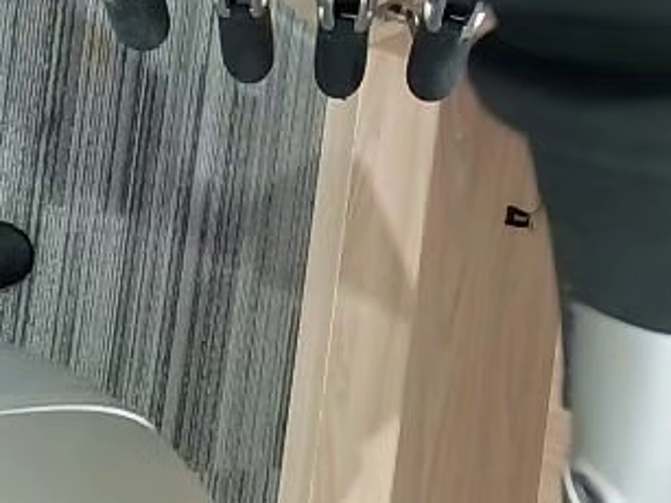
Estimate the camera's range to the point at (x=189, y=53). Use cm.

Its depth is about 65.8cm.

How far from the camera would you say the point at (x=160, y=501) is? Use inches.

The depth is 5.4in.

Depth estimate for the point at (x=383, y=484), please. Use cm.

It's 74.0cm away.

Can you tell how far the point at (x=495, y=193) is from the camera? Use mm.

Its depth is about 797mm.

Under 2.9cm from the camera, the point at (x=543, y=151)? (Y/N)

N

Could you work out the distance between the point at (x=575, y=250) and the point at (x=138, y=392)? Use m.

Close to 0.633m.

